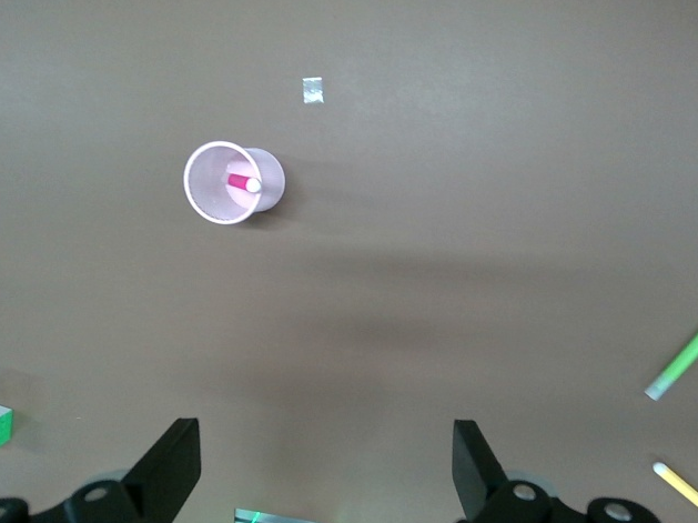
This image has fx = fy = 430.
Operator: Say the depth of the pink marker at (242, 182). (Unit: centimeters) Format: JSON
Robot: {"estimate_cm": 55.0}
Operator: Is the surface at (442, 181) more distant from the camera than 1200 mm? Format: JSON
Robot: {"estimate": false}
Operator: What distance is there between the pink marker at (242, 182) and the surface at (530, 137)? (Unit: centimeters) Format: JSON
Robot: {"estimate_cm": 35.7}
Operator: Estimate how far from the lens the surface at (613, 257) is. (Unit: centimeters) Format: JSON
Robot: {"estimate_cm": 52.5}
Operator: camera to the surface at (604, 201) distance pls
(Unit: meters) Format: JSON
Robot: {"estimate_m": 0.510}
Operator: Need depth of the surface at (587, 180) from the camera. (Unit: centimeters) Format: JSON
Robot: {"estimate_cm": 50.7}
